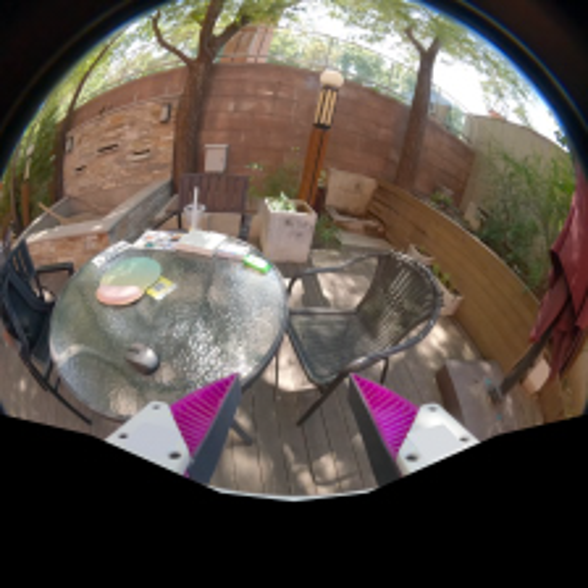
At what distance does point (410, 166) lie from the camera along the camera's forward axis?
2.789 meters

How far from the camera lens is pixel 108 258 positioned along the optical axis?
63.5cm

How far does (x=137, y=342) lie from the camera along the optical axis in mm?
427

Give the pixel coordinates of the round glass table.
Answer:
(179, 311)

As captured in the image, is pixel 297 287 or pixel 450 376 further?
pixel 297 287

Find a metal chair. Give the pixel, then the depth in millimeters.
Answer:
[368,321], 1109 millimeters

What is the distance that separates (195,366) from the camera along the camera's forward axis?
16.79 inches

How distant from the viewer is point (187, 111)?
2.096 metres

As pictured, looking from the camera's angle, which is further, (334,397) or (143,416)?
(334,397)

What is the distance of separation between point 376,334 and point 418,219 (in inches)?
90.11

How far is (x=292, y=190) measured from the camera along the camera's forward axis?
10.921 feet

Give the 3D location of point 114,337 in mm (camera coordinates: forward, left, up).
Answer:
(415, 434, -106)

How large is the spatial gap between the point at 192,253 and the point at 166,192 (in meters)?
2.776

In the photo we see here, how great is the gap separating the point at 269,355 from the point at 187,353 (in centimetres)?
18.0

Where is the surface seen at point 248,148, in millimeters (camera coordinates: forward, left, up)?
(2987, 715, 2237)

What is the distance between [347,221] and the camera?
126.36 inches

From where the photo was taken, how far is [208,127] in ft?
8.574

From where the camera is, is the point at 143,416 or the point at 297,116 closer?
the point at 143,416

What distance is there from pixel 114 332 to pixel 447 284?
109.47 inches

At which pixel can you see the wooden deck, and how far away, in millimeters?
[303, 452], 913 millimeters
